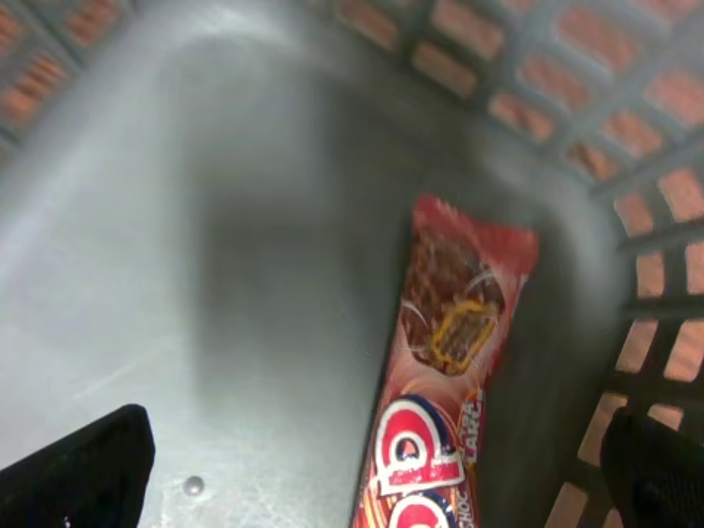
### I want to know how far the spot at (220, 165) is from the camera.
Approximately 187 millimeters

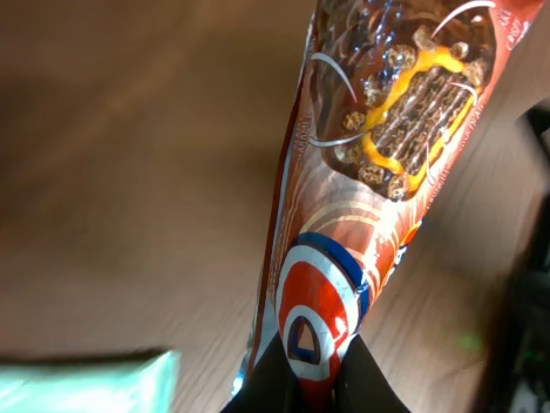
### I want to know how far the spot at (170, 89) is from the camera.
Approximately 262 millimeters

